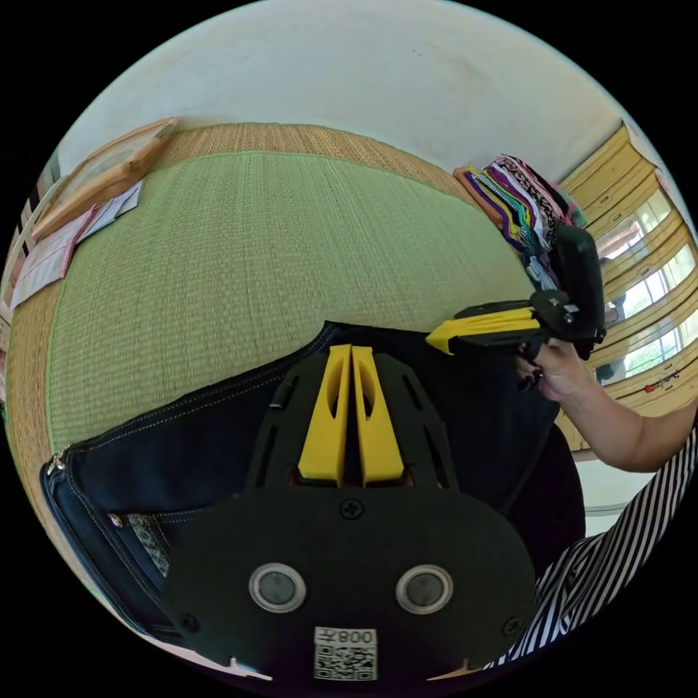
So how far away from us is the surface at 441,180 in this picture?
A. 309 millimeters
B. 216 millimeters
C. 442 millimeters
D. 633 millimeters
D. 633 millimeters
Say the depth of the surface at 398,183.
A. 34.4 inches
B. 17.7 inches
B. 17.7 inches
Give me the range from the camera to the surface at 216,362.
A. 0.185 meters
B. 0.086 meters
A. 0.185 meters
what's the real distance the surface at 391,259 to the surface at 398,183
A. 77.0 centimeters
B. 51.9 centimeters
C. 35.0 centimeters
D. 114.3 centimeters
C. 35.0 centimeters
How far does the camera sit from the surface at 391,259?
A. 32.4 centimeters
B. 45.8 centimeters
A. 32.4 centimeters
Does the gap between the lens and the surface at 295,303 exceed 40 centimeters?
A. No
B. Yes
A. No
